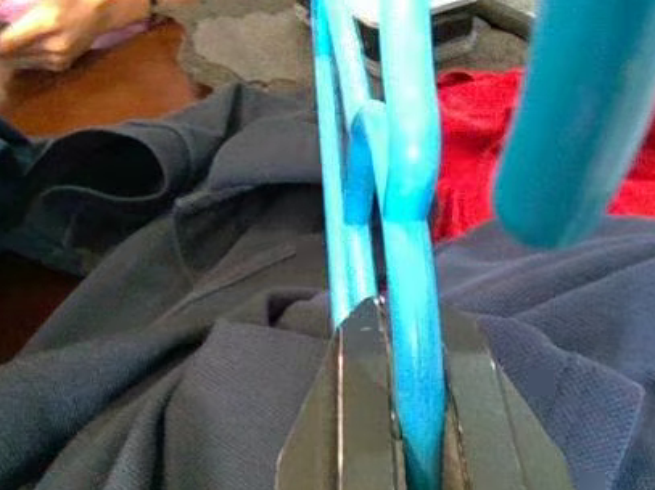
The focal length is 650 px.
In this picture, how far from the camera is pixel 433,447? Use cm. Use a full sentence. From the viewpoint of this photo, pixel 433,447 is 7.6 cm away.
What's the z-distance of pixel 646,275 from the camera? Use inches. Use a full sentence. In camera coordinates, pixel 646,275 has a depth of 7.3 in.
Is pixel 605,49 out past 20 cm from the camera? no
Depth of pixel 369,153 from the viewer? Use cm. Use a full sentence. Pixel 369,153 has a depth from the camera of 11.3 cm.
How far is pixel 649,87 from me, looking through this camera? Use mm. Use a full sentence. The camera is separated from pixel 649,87 by 71 mm.
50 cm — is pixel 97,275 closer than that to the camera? yes
